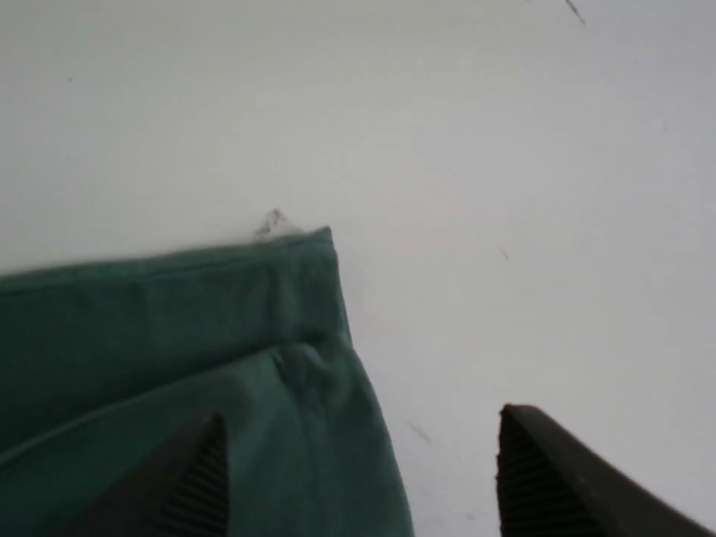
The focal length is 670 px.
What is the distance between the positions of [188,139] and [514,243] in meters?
0.117

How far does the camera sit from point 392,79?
25.4 centimetres

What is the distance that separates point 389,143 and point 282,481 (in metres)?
0.122

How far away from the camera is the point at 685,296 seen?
0.219m

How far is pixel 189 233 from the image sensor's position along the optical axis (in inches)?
8.62

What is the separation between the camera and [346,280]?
0.215 meters

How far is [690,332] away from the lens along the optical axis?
0.213 meters

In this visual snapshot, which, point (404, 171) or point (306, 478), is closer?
point (306, 478)

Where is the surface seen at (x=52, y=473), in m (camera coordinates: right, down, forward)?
(-0.081, 0.054, 0.178)

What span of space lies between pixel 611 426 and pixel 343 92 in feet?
0.478

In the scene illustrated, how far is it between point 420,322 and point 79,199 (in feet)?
0.389

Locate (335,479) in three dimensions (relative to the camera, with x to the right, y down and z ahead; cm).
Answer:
(-0.6, 5.9, 18.7)

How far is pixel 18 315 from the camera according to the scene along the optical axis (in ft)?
0.640

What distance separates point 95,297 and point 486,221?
0.127 metres

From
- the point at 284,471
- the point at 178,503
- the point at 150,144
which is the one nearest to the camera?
the point at 178,503

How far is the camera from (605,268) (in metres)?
0.222

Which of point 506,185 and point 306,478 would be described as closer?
point 306,478

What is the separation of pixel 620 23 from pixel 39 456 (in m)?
0.259

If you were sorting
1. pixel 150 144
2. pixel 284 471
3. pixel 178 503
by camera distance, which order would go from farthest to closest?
pixel 150 144 → pixel 284 471 → pixel 178 503

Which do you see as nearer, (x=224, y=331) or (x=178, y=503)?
(x=178, y=503)

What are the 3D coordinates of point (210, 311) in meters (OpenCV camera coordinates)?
(-0.044, 0.013, 0.201)

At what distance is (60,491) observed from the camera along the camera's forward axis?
176 millimetres

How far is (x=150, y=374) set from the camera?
0.628ft
